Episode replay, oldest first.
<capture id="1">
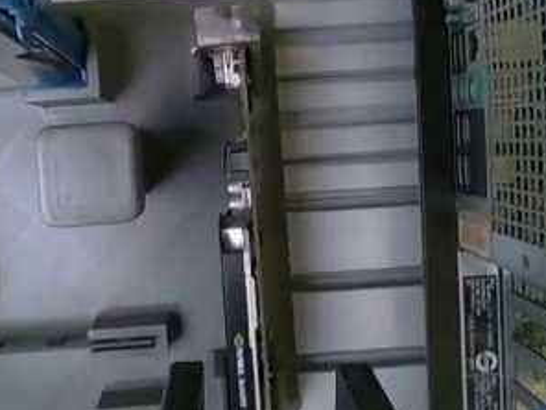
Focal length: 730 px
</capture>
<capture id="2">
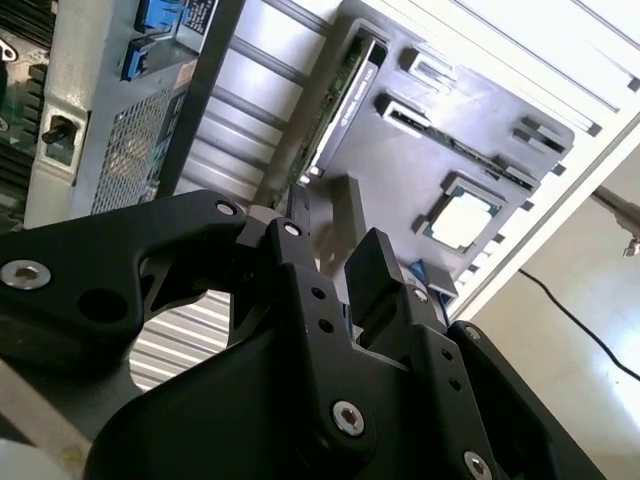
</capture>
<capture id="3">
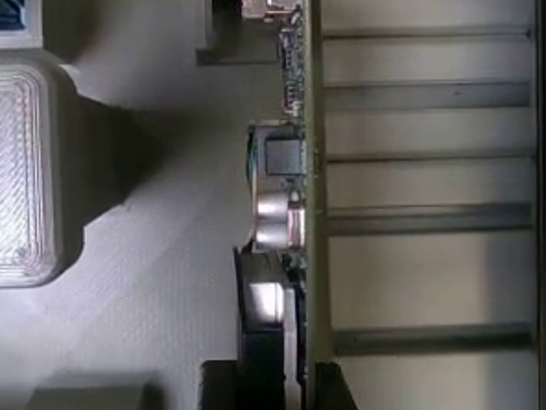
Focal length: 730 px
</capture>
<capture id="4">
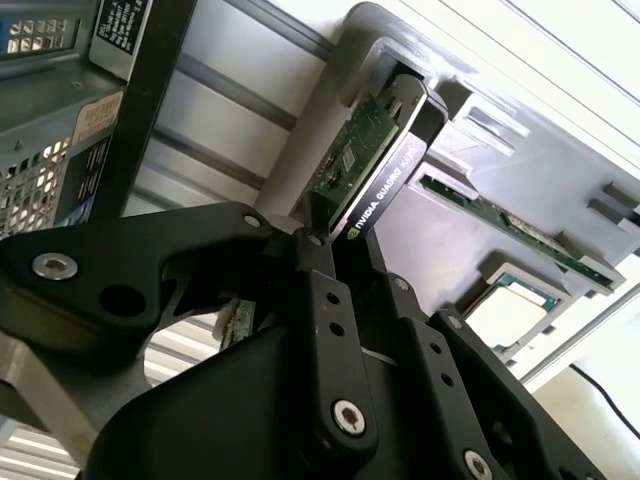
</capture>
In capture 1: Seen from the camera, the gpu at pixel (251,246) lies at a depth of 27.5 cm.
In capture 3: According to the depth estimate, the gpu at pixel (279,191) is 15.1 cm from the camera.
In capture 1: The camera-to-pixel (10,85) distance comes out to 31.5 cm.
